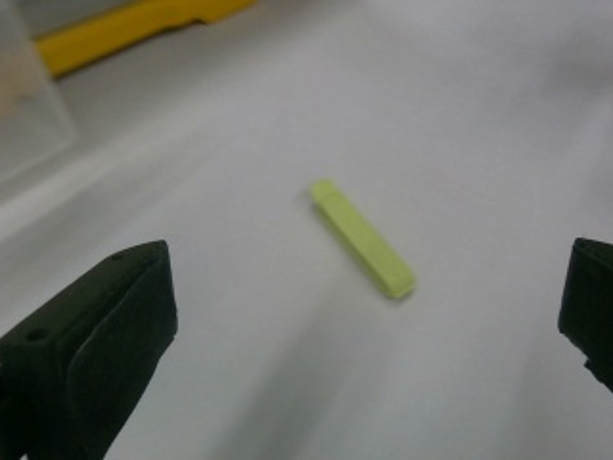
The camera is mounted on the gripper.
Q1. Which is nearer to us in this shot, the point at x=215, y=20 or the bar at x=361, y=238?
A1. bar at x=361, y=238

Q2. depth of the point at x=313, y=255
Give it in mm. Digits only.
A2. 191

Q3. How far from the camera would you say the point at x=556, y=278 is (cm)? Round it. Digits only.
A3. 19

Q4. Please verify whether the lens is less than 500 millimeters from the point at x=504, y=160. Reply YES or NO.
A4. YES

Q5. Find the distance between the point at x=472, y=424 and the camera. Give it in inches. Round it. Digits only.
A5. 6

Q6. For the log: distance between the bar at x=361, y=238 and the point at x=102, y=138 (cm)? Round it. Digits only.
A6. 15

